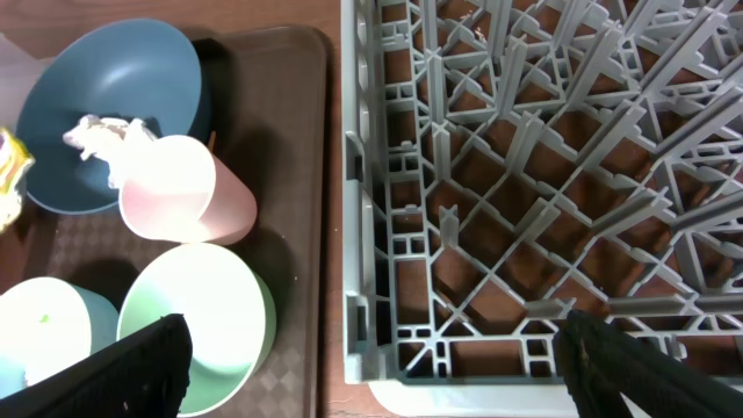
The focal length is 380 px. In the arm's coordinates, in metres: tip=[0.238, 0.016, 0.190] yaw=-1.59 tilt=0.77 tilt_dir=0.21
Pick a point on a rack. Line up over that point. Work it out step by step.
Rack: at (524, 174)
Spot straight below the gripper: (423, 336)
Error right in the image ≈ 0.080 m
Error up in the image ≈ 0.117 m
Image right, in the arm's axes = (cos(yaw), sin(yaw)) = (cos(-1.59), sin(-1.59)) = (-0.019, -1.000)
Image up, in the arm's axes = (-sin(yaw), cos(yaw)) = (1.000, -0.019)
Move = error right × image right + error up × image up = 0.080 × (-0.019, -1.000) + 0.117 × (1.000, -0.019) = (0.115, -0.082) m
New position = tip + move = (0.238, 0.016) + (0.115, -0.082) = (0.353, -0.066) m
Distance to move = √(0.115² + (-0.082)²) = 0.141 m
Lined up before moving (within 0.02 m)? 0.141 ≥ 0.02, so no
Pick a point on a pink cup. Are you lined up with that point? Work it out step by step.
Pink cup: at (186, 191)
Spot straight below the gripper: (423, 336)
Error right in the image ≈ -0.180 m
Error up in the image ≈ 0.108 m
Image right, in the arm's axes = (cos(yaw), sin(yaw)) = (cos(-1.59), sin(-1.59)) = (-0.019, -1.000)
Image up, in the arm's axes = (-sin(yaw), cos(yaw)) = (1.000, -0.019)
Move = error right × image right + error up × image up = -0.180 × (-0.019, -1.000) + 0.108 × (1.000, -0.019) = (0.111, 0.178) m
New position = tip + move = (0.238, 0.016) + (0.111, 0.178) = (0.349, 0.194) m
Distance to move = √(0.111² + 0.178²) = 0.210 m
Lined up (within 0.02 m)? 0.210 ≥ 0.02, so no
